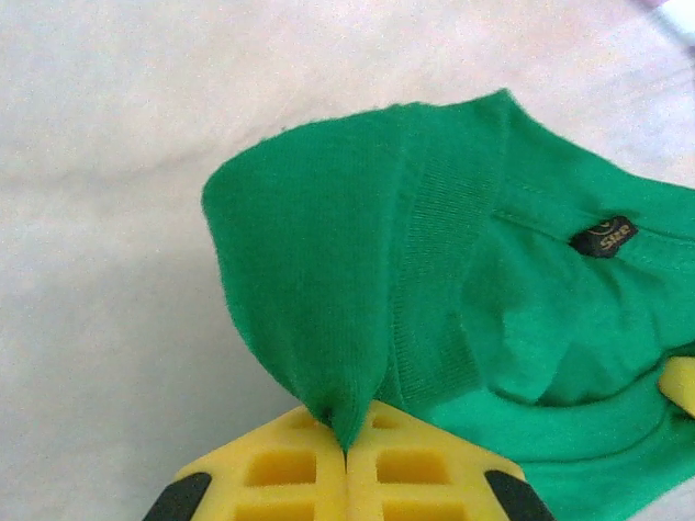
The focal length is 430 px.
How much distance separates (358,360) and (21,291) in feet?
0.49

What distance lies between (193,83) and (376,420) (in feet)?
0.60

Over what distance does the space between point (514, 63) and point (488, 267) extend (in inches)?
12.10

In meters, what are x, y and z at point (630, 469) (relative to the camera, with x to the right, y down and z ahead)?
(0.099, 0.074, 0.151)

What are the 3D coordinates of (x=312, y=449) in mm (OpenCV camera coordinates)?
(-6, 31, 70)

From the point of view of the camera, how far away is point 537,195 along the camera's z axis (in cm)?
12.6

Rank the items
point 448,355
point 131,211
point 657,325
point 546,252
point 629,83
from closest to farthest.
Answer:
point 448,355, point 546,252, point 657,325, point 131,211, point 629,83

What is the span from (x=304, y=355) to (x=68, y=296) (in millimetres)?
137

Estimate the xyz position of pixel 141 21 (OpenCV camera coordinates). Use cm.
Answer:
(-9.2, -10.7, 19.0)

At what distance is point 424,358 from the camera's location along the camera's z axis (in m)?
0.09

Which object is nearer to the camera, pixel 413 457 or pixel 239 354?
pixel 413 457

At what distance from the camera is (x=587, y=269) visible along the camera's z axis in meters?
0.14

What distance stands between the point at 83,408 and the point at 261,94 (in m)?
0.16

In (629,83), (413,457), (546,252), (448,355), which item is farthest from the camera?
(629,83)

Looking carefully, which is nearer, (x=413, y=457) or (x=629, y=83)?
(x=413, y=457)

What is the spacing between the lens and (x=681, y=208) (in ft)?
0.46

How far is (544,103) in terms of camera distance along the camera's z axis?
0.37 m

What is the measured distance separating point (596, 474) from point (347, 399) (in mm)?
124

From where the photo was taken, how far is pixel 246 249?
76 mm

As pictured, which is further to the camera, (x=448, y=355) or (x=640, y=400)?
(x=640, y=400)

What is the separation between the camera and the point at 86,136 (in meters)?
0.17

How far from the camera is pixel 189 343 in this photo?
0.615 ft

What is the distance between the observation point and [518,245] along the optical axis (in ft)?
0.40
